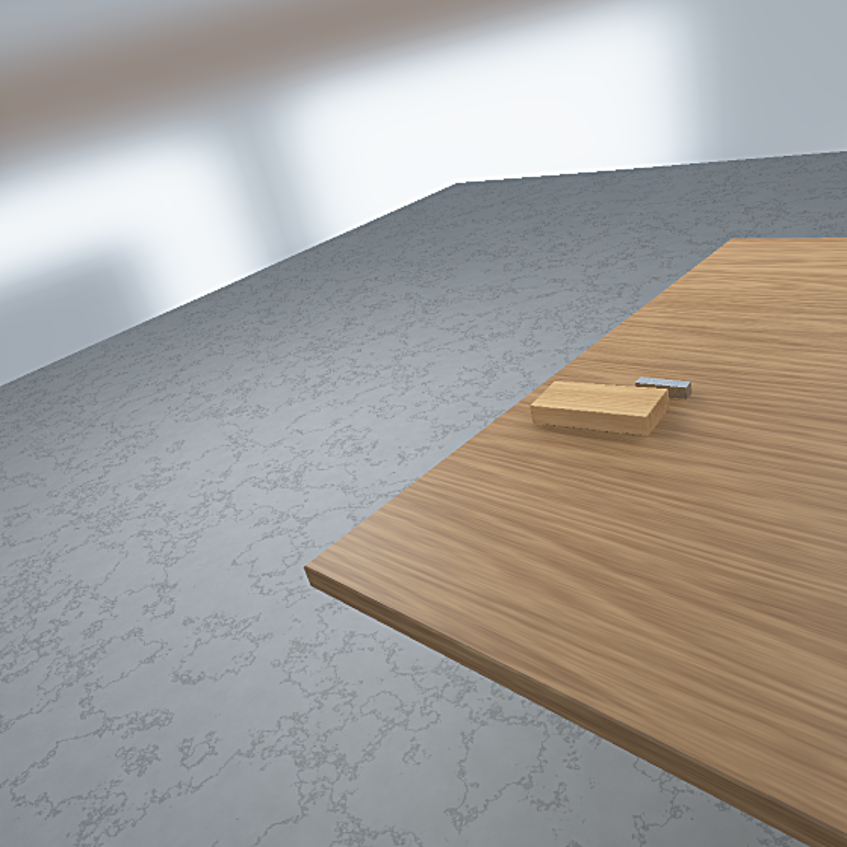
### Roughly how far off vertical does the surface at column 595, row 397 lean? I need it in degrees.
90

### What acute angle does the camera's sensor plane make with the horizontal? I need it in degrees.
64

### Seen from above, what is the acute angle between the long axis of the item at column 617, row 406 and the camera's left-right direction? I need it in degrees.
36

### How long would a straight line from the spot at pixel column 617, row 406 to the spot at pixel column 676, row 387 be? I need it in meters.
0.090

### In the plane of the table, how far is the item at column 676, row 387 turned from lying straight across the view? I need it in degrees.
39

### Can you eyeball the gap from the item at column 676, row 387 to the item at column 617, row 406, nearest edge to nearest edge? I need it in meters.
0.026

